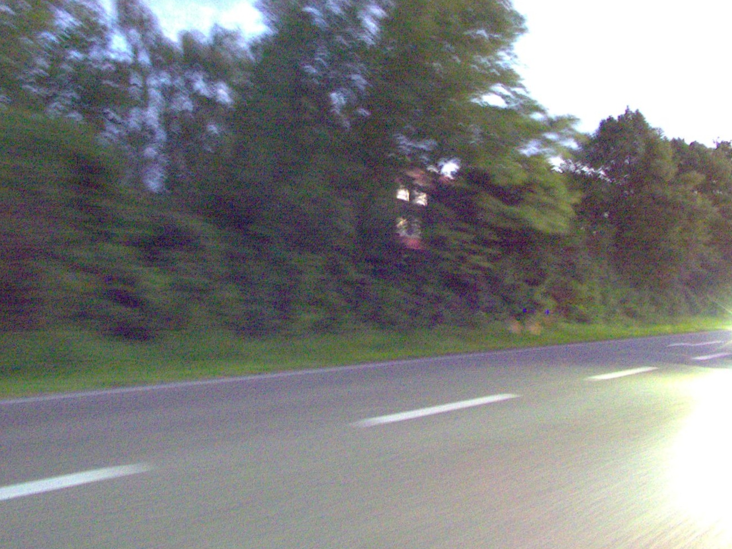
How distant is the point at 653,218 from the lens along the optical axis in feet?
116

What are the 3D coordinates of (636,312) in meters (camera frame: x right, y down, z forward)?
(15.96, 2.19, 34.54)

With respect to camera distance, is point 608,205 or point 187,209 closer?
point 187,209

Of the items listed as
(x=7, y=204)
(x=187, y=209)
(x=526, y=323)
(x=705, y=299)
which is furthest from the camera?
(x=705, y=299)

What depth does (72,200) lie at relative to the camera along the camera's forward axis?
1197 centimetres

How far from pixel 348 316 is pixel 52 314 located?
889 centimetres

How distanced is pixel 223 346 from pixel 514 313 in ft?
51.8

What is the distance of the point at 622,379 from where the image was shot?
34.7 ft

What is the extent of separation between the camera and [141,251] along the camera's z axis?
13.5 metres

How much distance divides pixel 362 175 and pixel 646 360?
31.2ft

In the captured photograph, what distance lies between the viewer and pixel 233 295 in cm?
1468

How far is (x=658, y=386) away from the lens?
978cm

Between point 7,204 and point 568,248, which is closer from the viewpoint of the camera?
point 7,204

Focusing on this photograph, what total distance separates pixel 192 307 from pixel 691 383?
10502 millimetres

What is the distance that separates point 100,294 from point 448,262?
12.7 m

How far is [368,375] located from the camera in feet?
33.1

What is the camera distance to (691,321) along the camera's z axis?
34.0 metres

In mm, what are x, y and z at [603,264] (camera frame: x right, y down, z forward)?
(13278, -508, 32678)

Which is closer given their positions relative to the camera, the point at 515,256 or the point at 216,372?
the point at 216,372

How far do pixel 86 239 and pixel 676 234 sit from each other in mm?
33973

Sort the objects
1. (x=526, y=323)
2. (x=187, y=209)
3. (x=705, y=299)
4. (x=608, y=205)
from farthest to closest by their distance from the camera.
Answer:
(x=705, y=299) > (x=608, y=205) > (x=526, y=323) > (x=187, y=209)

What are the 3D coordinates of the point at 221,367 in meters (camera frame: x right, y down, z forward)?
(-2.83, 1.73, 10.62)

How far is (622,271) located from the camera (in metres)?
35.6
